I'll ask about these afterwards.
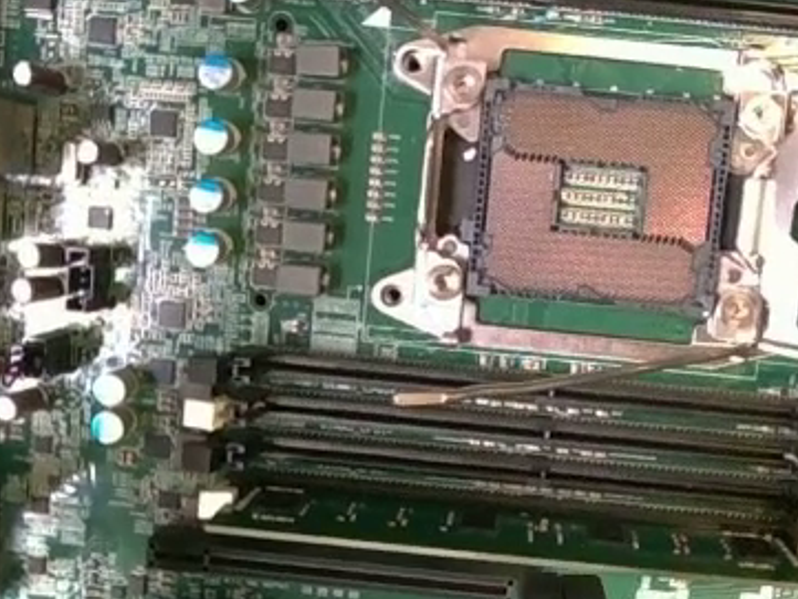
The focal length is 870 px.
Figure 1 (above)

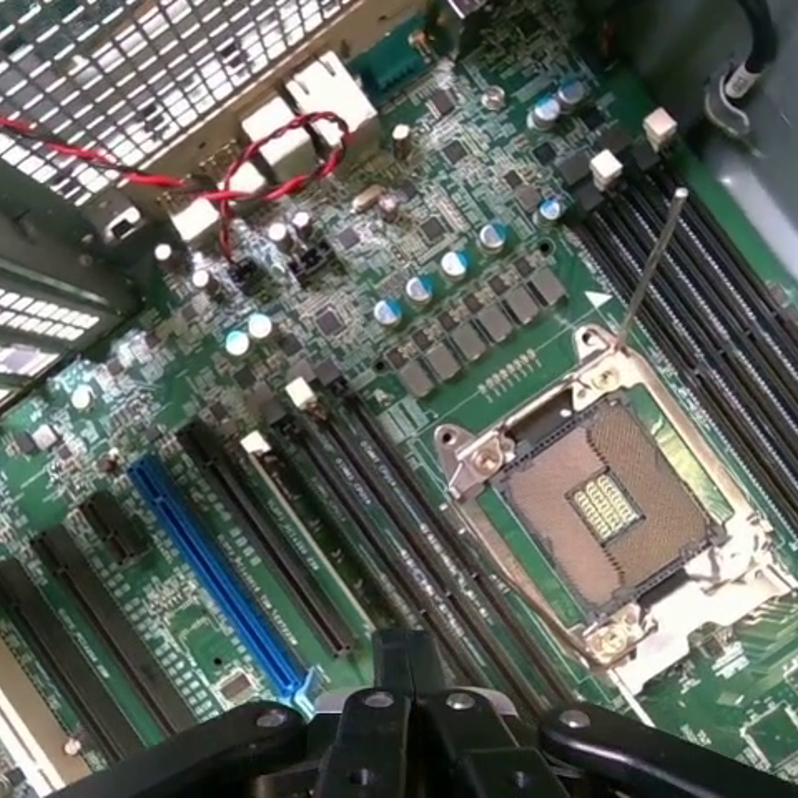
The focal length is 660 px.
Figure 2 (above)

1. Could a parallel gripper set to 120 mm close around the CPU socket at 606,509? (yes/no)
yes
